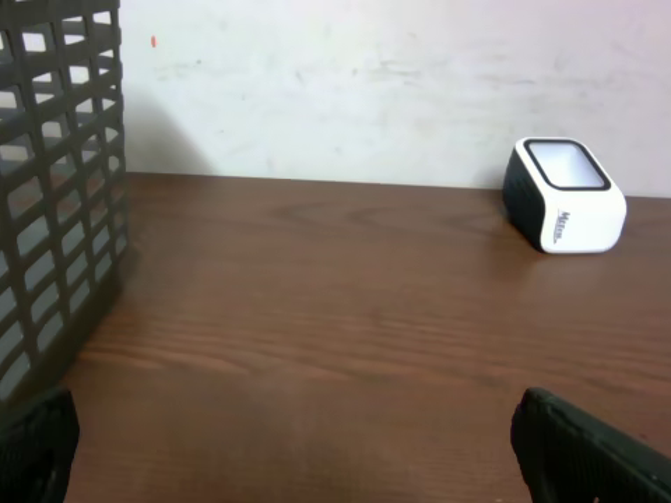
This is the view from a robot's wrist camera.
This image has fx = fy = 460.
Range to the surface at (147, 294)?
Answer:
38.9cm
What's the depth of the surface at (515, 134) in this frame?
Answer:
59.9cm
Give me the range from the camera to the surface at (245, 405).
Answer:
29.8cm
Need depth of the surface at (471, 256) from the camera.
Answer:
48.2cm
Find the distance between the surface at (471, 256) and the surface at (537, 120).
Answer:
22.9cm
